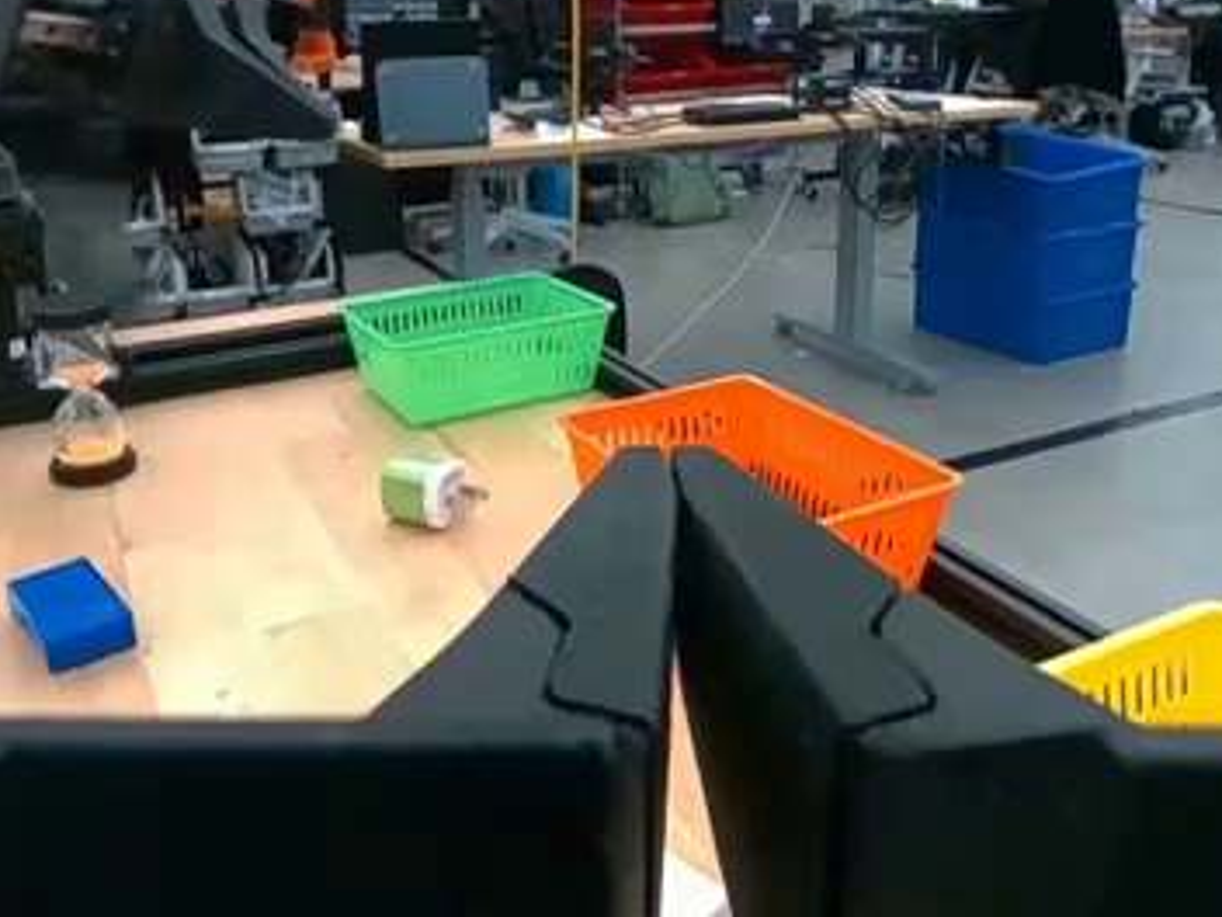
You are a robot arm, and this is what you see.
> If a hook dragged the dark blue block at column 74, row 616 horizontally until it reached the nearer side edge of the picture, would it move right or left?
left
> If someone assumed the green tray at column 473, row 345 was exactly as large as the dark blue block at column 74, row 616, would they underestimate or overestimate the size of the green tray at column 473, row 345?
underestimate
